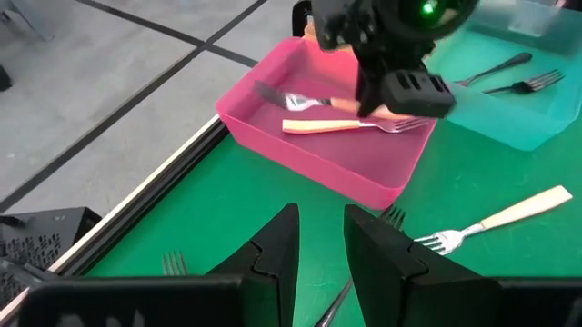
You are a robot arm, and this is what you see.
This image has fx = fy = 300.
(1) Which direction, left or right as seen in the image, should the slim dark black metal fork at (x=173, y=260) be nudged to get it closer to the tan-handled fork at (x=443, y=242)?
Solution: right
(2) In a mirror-image copy of the picture, is the tan-handled fork at (x=443, y=242) farther left than the slim dark black metal fork at (x=173, y=260)?
Solution: yes
